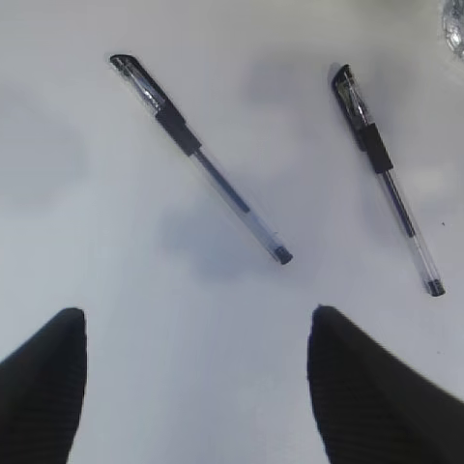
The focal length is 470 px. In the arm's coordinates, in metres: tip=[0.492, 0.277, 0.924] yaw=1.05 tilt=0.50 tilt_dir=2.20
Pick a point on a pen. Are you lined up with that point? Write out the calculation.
Pen: pixel (132, 72)
Going straight down, the gripper lands at: (138, 294)
Error right in the image ≈ -0.005 m
Error up in the image ≈ 0.122 m
Image right, in the arm's axes = (cos(yaw), sin(yaw)) = (cos(1.05), sin(1.05)) = (0.498, 0.867)
Image up, in the arm's axes = (-sin(yaw), cos(yaw)) = (-0.867, 0.498)
Move = error right * image right + error up * image up = -0.005 * (0.498, 0.867) + 0.122 * (-0.867, 0.498) = (-0.108, 0.056) m
Goal = tip + move = (0.492, 0.277) + (-0.108, 0.056) = (0.384, 0.333) m
Length of the move = sqrt((-0.108)^2 + 0.056^2) = 0.122 m
Lined up (within 0.02 m)? 0.122 >= 0.02, so no
